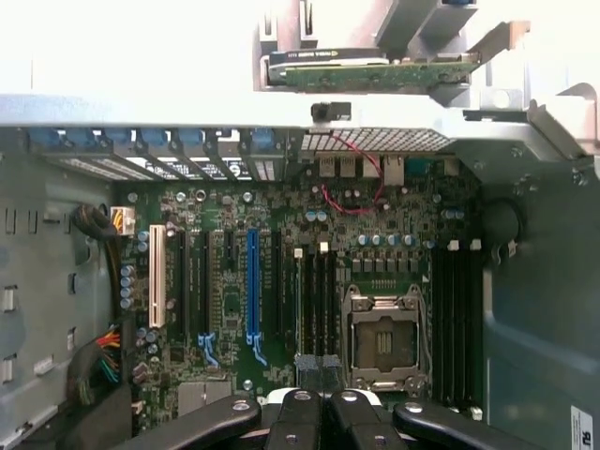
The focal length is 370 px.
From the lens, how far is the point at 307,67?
27.3 centimetres

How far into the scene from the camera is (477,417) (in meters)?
0.32

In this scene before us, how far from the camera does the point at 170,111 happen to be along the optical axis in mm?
179

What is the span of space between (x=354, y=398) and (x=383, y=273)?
24.6cm

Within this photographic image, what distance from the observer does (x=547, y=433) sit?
0.26m

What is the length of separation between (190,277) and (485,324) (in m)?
0.27

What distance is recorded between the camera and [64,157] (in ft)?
0.73

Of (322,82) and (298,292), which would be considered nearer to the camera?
(322,82)

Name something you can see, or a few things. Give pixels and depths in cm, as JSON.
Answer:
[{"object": "socket", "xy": [382, 338], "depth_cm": 33.3}, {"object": "ram", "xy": [300, 302], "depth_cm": 32.8}]

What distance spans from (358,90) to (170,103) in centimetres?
18.3

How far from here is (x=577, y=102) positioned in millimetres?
194

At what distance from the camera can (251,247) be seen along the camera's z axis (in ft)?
1.06

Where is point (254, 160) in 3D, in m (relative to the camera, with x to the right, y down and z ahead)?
(-0.028, -0.044, 0.236)

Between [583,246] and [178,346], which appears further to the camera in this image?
[178,346]

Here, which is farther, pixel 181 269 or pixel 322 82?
pixel 181 269

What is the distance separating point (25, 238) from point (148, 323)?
135 millimetres

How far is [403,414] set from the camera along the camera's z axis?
89 millimetres

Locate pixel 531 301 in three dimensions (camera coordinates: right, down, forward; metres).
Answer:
(0.177, 0.055, 0.279)
